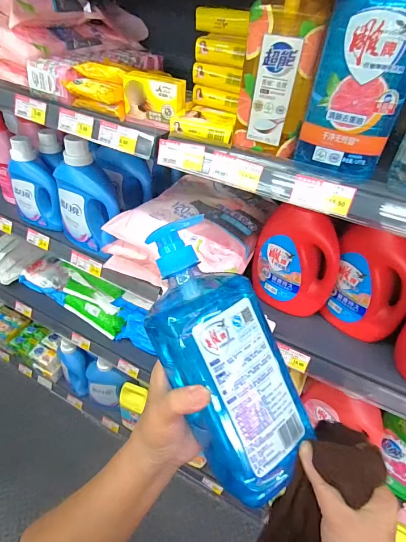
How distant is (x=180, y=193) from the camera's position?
754 mm

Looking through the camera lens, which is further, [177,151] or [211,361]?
[177,151]

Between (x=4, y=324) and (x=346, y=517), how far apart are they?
1596mm

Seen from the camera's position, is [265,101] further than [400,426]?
No

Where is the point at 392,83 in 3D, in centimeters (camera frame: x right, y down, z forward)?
(20.6, -20.4, 35.4)

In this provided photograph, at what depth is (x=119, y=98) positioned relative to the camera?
0.533 m

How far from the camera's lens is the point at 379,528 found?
24.4 cm

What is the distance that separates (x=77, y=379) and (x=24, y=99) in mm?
1078

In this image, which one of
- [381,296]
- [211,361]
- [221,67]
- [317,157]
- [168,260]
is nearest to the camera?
[211,361]

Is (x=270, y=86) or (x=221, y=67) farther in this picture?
(x=221, y=67)

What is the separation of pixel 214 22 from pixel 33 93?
0.351 m

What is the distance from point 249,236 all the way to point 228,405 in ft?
1.619

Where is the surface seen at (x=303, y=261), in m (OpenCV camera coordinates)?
(0.200, -0.020, 0.649)

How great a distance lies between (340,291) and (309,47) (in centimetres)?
43.9

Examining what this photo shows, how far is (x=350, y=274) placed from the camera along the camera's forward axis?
0.631 meters

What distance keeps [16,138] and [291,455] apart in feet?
2.884

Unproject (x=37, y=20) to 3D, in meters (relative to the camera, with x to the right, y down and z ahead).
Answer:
(-0.309, -0.467, 0.606)

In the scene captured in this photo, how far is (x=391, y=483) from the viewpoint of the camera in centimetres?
81.0

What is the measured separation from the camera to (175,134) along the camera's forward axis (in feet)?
1.653

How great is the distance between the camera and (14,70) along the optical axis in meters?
0.668

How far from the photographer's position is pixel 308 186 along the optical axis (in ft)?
1.453

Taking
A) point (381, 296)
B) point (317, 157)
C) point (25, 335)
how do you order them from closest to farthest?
point (317, 157) → point (381, 296) → point (25, 335)

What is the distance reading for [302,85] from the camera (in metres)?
0.416
